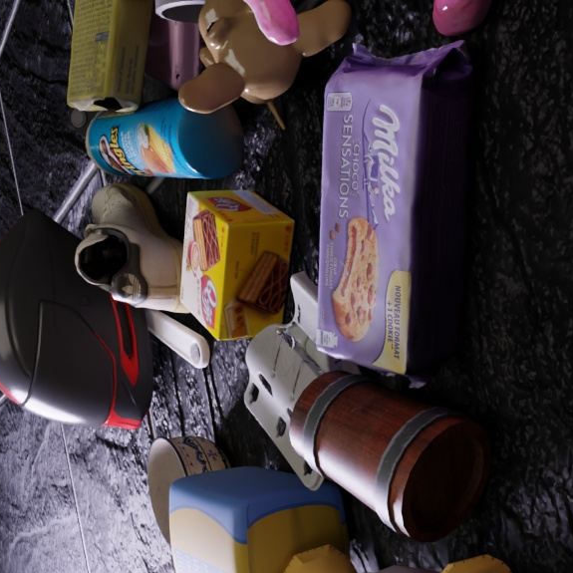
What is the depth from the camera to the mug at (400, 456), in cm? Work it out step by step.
Edge pixels: (292, 408), (480, 494)
Actual size across the line of sight ≈ 13.4 cm
Size in pixels = √((480 - 292)² + (494 - 408)²) = 207 px
Focal length ≈ 910 px
Depth = focal length · actual size / size in pixels = 910 · 13.4 / 207 = 58.9 cm
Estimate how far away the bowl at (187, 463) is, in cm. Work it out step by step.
Edge pixels: (168, 438), (168, 542)
Actual size across the line of sight ≈ 10.5 cm
Size in pixels = 542 - 438 = 104 px
Depth = focal length · actual size / size in pixels = 910 · 10.5 / 104 = 91.9 cm
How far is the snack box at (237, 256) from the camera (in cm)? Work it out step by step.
Edge pixels: (235, 191), (235, 340)
Actual size across the line of sight ≈ 12.6 cm
Size in pixels = 340 - 191 = 149 px
Depth = focal length · actual size / size in pixels = 910 · 12.6 / 149 = 77.0 cm
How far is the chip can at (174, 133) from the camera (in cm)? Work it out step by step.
Edge pixels: (86, 132), (243, 141)
Actual size across the line of sight ≈ 14.6 cm
Size in pixels = √((243 - 86)² + (141 - 132)²) = 157 px
Depth = focal length · actual size / size in pixels = 910 · 14.6 / 157 = 84.6 cm
